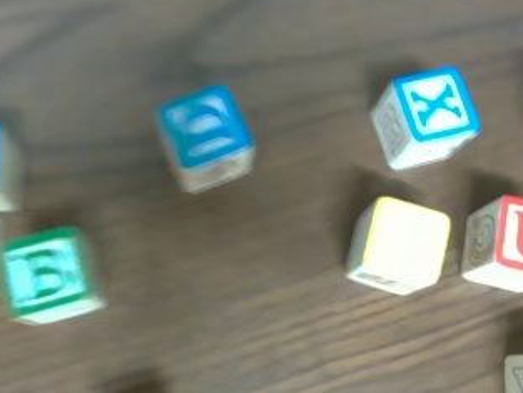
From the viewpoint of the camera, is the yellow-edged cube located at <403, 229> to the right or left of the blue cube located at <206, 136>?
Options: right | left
right
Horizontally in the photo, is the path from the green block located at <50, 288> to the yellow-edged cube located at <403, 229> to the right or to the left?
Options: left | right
right
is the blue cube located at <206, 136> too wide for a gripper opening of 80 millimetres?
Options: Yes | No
No
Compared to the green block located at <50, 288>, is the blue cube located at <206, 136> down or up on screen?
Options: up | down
up
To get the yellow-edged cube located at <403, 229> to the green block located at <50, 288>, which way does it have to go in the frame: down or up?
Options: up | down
down
